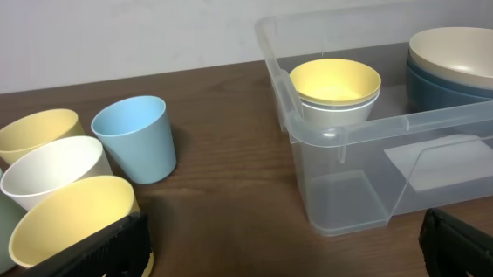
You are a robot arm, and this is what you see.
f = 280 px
The blue bowl seen at 483,93 lies roughly 0.31m from the fingertips.
From the fingertips, the nearer of the pale yellow cup seen at 49,125 and the container seen at 358,190 is the container.
Measured against the claw, the white cup seen at 69,160 lies left.
